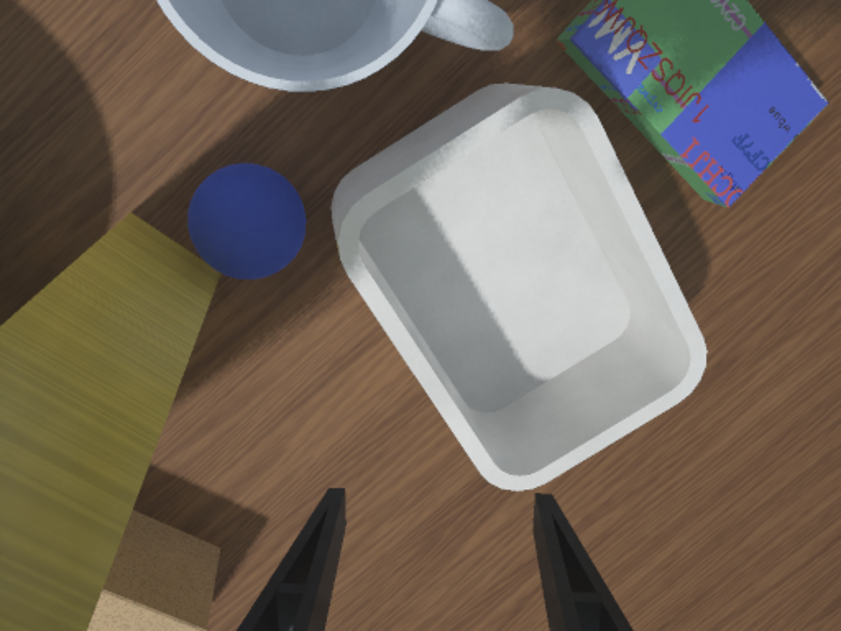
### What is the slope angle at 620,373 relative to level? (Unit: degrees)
90

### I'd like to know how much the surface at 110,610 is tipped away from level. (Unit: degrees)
0

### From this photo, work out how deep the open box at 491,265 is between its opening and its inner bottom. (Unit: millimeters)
55

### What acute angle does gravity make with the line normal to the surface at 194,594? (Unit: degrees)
90

